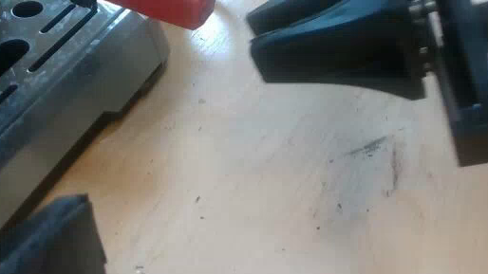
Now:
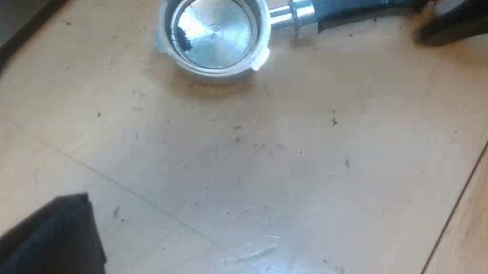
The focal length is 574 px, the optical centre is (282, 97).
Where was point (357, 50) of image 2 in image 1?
[328, 245]
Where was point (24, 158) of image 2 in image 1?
out of view
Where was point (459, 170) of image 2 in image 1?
out of view
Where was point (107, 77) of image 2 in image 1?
out of view
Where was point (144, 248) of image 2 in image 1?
out of view
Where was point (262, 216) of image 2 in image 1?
out of view
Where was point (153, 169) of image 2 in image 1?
out of view
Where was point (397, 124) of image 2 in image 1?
out of view
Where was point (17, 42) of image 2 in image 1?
out of view
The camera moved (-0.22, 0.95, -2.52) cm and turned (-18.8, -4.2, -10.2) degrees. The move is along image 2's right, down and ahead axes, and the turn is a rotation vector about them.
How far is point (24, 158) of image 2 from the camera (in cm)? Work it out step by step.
In image 1: out of view, so can't triangulate
Depth by eye ~ 30.1 cm
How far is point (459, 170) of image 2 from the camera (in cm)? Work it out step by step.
In image 1: out of view, so can't triangulate
Depth by eye ~ 32.9 cm
